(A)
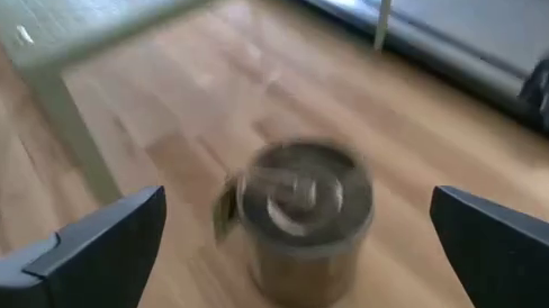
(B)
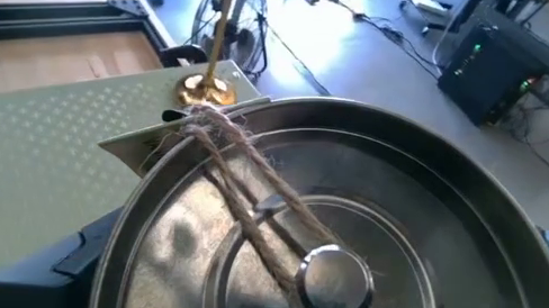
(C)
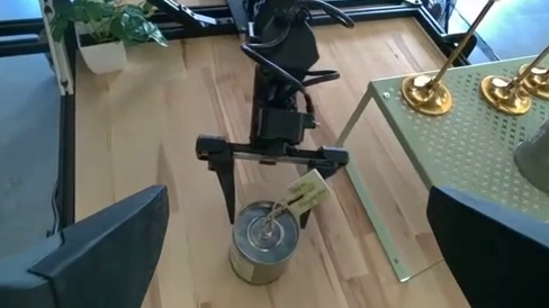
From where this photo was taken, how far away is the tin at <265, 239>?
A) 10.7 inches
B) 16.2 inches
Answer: B) 16.2 inches
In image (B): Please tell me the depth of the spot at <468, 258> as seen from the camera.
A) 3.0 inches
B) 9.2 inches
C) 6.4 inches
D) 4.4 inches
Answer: A) 3.0 inches
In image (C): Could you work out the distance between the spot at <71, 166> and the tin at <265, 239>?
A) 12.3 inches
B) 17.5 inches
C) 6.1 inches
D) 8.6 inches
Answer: A) 12.3 inches
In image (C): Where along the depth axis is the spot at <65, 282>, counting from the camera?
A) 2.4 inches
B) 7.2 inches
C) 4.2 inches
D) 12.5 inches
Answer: A) 2.4 inches
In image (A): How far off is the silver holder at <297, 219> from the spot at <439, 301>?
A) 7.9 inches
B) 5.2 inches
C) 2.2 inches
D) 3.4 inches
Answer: B) 5.2 inches
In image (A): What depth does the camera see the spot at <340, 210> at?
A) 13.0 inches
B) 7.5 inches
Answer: B) 7.5 inches
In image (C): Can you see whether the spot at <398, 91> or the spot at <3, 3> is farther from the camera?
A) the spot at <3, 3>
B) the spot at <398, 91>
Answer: A) the spot at <3, 3>
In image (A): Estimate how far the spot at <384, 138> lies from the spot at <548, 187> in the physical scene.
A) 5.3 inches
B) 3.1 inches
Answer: A) 5.3 inches
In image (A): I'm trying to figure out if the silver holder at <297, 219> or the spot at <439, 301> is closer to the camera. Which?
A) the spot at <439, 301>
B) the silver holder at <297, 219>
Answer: B) the silver holder at <297, 219>
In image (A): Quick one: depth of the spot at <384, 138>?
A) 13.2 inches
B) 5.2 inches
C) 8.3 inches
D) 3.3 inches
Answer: A) 13.2 inches
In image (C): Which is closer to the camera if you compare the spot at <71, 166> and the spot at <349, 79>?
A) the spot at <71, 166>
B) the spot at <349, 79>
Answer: A) the spot at <71, 166>
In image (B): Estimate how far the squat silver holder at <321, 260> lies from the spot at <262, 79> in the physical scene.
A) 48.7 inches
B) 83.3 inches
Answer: B) 83.3 inches
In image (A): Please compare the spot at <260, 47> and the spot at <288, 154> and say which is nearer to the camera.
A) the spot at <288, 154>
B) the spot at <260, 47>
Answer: A) the spot at <288, 154>
